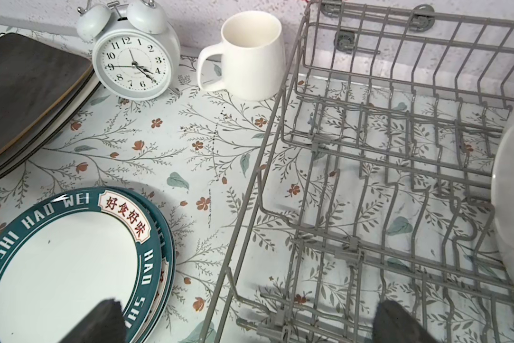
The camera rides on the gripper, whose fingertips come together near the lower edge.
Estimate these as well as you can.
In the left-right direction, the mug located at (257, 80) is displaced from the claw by 0.008 m right.
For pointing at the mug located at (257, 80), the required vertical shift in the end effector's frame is down.
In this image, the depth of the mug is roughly 0.434 m.
